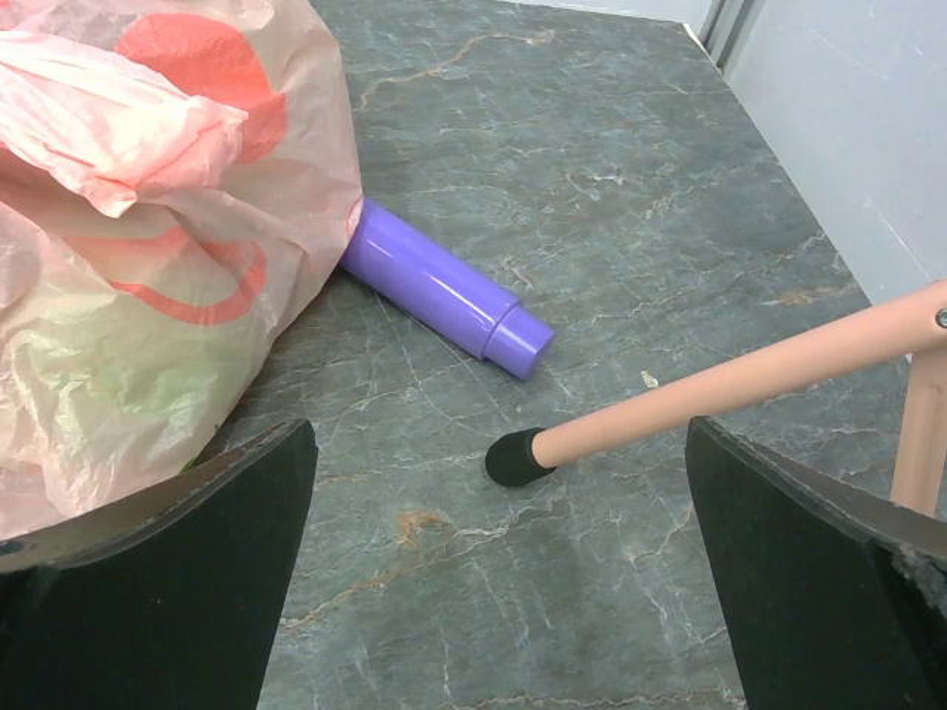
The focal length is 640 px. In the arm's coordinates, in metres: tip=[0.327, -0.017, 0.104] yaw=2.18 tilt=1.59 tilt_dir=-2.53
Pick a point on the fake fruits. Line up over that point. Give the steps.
Fake fruits: pixel (132, 361)
Spot straight below the gripper: (456, 581)
Gap right in the image ≈ -0.099 m
Gap up in the image ≈ 0.029 m
Image right, in the arm's axes = (cos(yaw), sin(yaw)) = (cos(2.18), sin(2.18)) = (-0.572, 0.820)
Image up, in the arm's axes = (-sin(yaw), cos(yaw)) = (-0.820, -0.572)
Move = gap right × image right + gap up × image up = -0.099 × (-0.572, 0.820) + 0.029 × (-0.820, -0.572) = (0.033, -0.098) m
Target = tip + move = (0.327, -0.017) + (0.033, -0.098) = (0.360, -0.115) m
Length of the move = √(0.033² + (-0.098)²) = 0.103 m
Lined up before the move (within 0.02 m)? 0.103 ≥ 0.02, so no
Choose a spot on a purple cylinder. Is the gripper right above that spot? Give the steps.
Purple cylinder: pixel (437, 289)
Spot straight below the gripper: (456, 581)
Gap right in the image ≈ -0.017 m
Gap up in the image ≈ 0.110 m
Image right, in the arm's axes = (cos(yaw), sin(yaw)) = (cos(2.18), sin(2.18)) = (-0.572, 0.820)
Image up, in the arm's axes = (-sin(yaw), cos(yaw)) = (-0.820, -0.572)
Move = gap right × image right + gap up × image up = -0.017 × (-0.572, 0.820) + 0.110 × (-0.820, -0.572) = (-0.080, -0.077) m
Target = tip + move = (0.327, -0.017) + (-0.080, -0.077) = (0.247, -0.094) m
Length of the move = √((-0.080)² + (-0.077)²) = 0.111 m
Lined up (within 0.02 m)? 0.111 ≥ 0.02, so no
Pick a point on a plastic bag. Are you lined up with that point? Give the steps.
Plastic bag: pixel (104, 250)
Spot straight below the gripper: (456, 581)
Gap right in the image ≈ -0.106 m
Gap up in the image ≈ 0.045 m
Image right, in the arm's axes = (cos(yaw), sin(yaw)) = (cos(2.18), sin(2.18)) = (-0.572, 0.820)
Image up, in the arm's axes = (-sin(yaw), cos(yaw)) = (-0.820, -0.572)
Move = gap right × image right + gap up × image up = -0.106 × (-0.572, 0.820) + 0.045 × (-0.820, -0.572) = (0.024, -0.113) m
Target = tip + move = (0.327, -0.017) + (0.024, -0.113) = (0.351, -0.130) m
Length of the move = √(0.024² + (-0.113)²) = 0.116 m
Lined up (within 0.02 m)? 0.116 ≥ 0.02, so no
